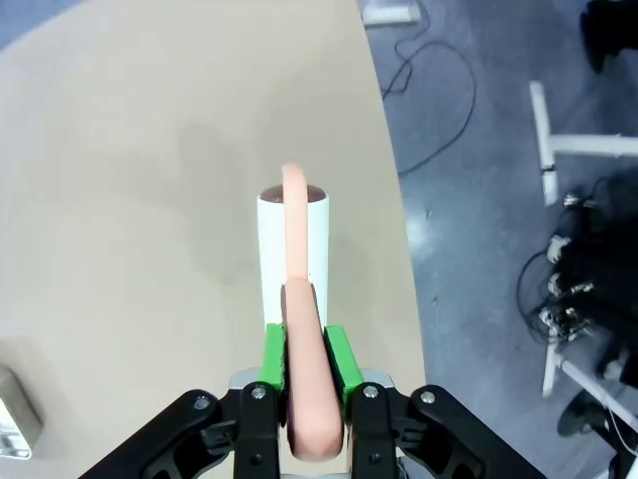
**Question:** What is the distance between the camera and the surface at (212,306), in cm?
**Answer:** 34.7cm

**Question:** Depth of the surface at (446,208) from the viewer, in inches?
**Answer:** 45.2in

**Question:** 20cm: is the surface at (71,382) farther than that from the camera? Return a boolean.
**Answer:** true

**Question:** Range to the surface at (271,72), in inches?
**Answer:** 11.9in

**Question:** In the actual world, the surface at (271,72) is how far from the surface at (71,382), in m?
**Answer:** 0.418m

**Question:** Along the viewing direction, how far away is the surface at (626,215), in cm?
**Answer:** 123.5cm

